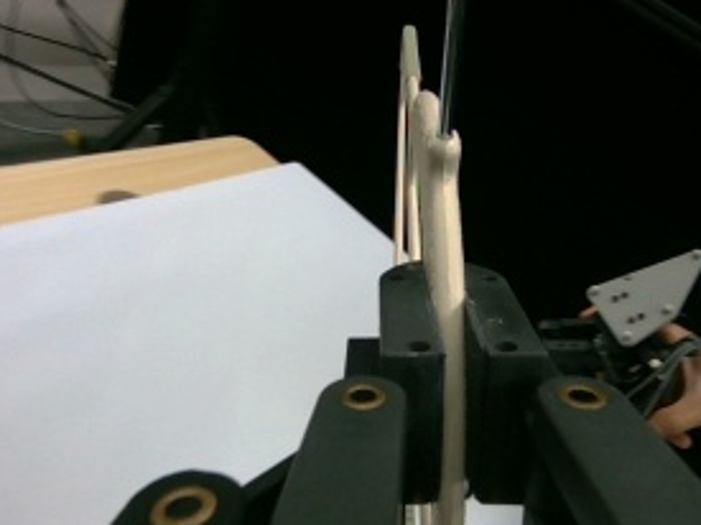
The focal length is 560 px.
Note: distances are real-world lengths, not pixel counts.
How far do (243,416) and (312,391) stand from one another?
67mm

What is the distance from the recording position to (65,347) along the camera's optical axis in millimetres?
410

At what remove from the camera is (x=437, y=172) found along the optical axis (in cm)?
9.6

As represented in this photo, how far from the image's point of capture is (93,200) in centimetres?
56.7

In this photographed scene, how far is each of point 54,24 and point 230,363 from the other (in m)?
2.119

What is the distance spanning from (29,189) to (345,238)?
0.321m

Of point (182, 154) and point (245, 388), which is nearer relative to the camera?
point (245, 388)

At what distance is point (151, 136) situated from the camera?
1.635 m

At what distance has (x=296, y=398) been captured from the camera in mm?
456

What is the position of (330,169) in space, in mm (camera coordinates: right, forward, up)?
(-47, 1371, 228)

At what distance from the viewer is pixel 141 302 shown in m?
0.470

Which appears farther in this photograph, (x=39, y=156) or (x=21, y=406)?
(x=39, y=156)

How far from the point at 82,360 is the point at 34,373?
3.1 cm

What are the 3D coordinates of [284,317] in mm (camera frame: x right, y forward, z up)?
(-61, 521, -51)

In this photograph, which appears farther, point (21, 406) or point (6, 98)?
point (6, 98)

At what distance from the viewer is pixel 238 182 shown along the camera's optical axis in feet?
2.160

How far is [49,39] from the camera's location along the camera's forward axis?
200.1cm
